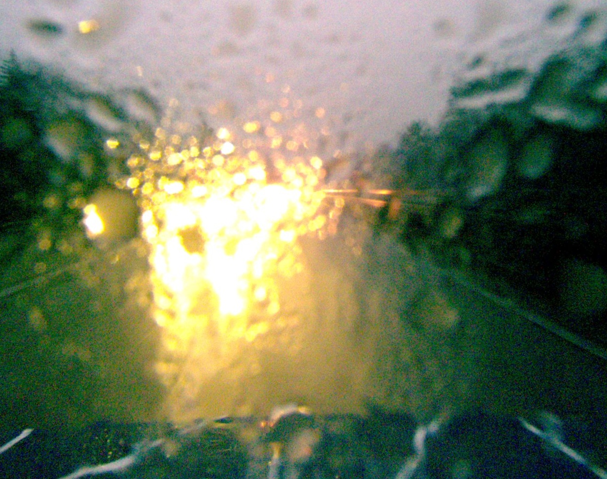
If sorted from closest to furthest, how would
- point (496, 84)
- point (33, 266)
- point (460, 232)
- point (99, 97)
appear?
point (33, 266) < point (460, 232) < point (99, 97) < point (496, 84)

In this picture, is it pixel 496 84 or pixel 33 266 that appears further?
pixel 496 84

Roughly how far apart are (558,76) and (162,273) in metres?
62.4

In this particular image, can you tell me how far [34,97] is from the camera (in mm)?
40123

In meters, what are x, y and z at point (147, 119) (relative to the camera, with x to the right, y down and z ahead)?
(-27.41, -21.21, 75.62)

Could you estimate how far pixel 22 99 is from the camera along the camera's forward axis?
1385 inches

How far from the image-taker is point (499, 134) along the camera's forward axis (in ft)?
232

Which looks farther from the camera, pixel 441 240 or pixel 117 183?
pixel 117 183

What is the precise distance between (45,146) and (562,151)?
52.0m

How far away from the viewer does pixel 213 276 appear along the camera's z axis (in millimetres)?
8814

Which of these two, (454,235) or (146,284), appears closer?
(146,284)

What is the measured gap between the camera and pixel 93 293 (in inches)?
304

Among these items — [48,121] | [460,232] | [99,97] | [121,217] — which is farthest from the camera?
[99,97]

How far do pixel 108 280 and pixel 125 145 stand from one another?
72.4 ft

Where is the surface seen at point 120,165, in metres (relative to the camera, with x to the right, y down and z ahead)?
(-12.04, -4.93, 28.43)

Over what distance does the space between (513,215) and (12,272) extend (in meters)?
11.3

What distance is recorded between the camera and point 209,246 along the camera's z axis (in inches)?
594

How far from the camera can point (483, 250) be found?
963 cm

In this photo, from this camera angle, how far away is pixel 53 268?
10.4 meters

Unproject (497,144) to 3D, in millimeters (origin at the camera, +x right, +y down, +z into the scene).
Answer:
(30004, -14975, 68673)

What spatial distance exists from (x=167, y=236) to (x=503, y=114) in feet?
213

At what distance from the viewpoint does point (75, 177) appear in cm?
3083

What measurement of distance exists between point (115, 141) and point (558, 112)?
46909 mm
